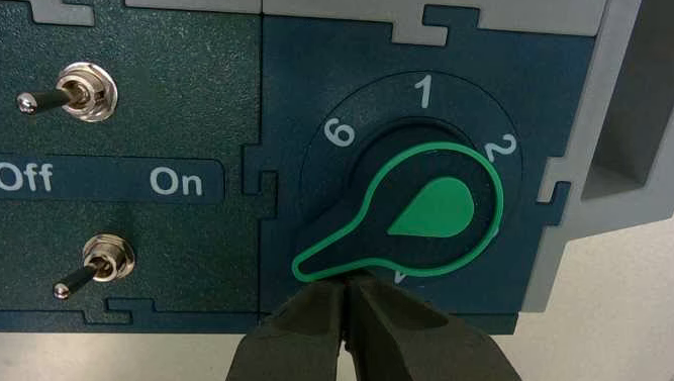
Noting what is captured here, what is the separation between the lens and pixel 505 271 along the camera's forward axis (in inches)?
6.19

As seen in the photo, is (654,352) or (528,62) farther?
(654,352)

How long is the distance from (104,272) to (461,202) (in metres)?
0.11

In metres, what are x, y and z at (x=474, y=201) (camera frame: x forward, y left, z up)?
(0.124, -0.039, -0.003)

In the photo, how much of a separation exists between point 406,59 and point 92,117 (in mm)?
92

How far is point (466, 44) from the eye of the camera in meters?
0.13

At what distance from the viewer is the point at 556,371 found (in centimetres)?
29.9

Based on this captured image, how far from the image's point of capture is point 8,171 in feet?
0.41

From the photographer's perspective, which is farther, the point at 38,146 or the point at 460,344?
the point at 38,146

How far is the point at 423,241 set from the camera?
0.418 ft

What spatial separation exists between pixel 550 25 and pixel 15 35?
150 mm

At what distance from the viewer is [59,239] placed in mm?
134

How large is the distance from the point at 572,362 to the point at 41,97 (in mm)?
336

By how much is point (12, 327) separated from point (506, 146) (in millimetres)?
180

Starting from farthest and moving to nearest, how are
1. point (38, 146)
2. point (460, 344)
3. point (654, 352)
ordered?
point (654, 352) > point (38, 146) > point (460, 344)

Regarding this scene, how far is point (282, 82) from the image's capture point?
0.412 feet

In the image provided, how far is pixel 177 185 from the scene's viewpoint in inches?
5.20

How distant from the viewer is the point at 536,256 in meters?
0.16

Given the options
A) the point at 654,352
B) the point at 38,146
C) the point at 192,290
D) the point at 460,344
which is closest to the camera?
the point at 460,344

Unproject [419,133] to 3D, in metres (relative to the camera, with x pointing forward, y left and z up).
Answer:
(0.126, -0.024, 0.016)

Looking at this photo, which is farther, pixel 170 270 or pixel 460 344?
pixel 170 270

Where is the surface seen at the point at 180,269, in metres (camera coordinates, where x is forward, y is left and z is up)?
(0.142, 0.053, -0.027)

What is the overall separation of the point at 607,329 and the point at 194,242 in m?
0.28
